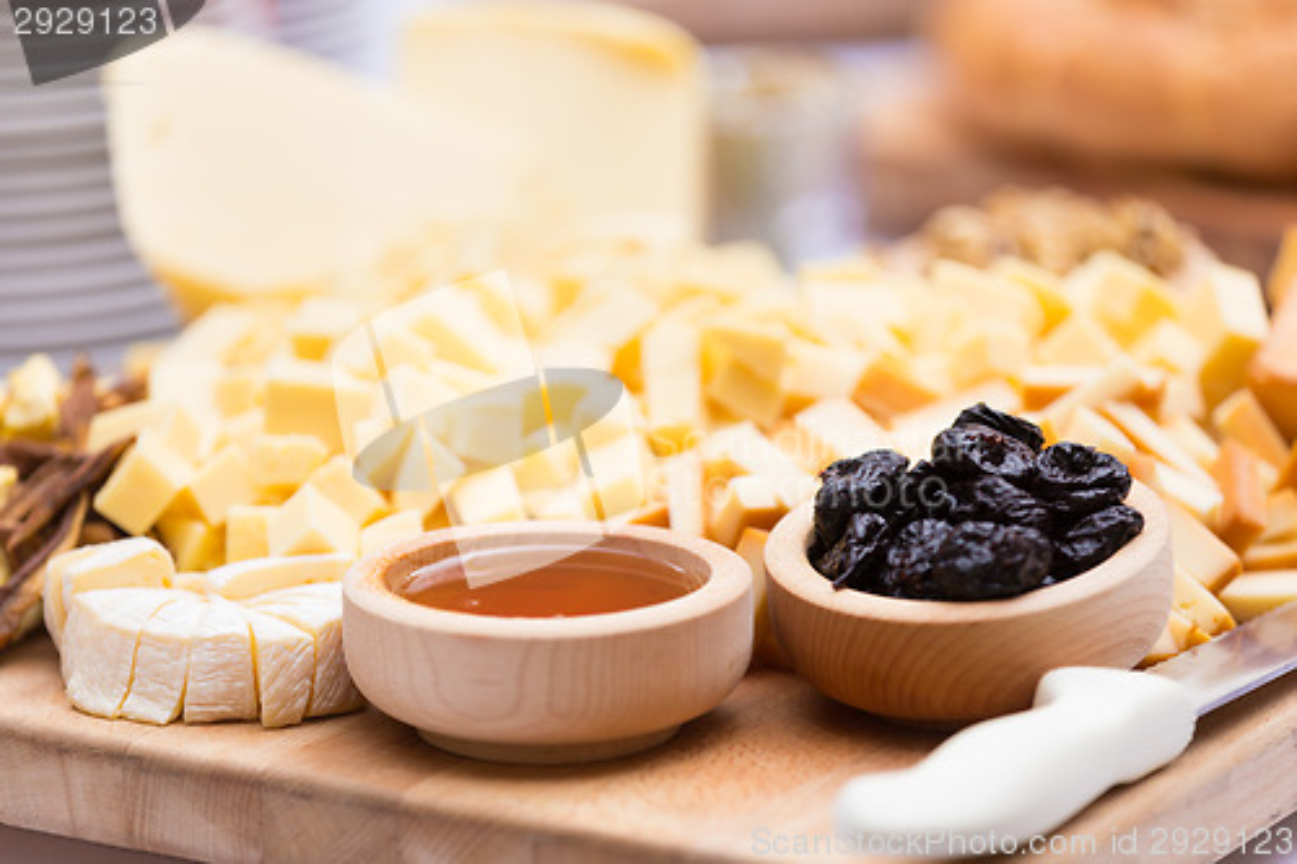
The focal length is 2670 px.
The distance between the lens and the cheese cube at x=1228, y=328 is 80 cm.
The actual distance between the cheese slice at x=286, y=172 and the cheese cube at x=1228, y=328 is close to 40 cm.
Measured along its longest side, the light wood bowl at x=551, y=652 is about 9 cm.
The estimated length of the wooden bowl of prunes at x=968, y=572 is 10 cm.
